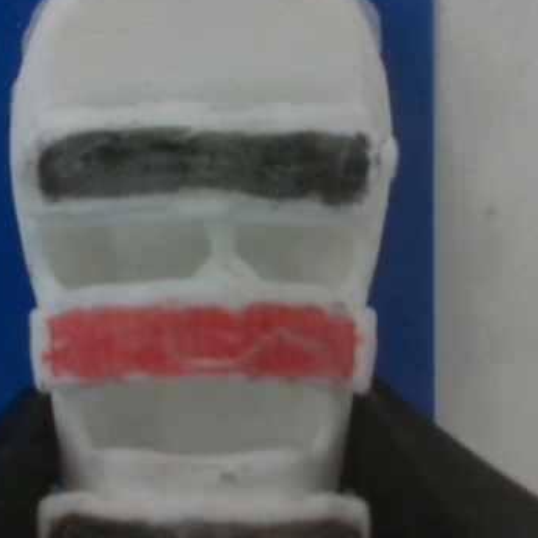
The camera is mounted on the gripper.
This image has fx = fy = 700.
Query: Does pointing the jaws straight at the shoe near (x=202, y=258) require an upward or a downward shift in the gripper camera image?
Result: up
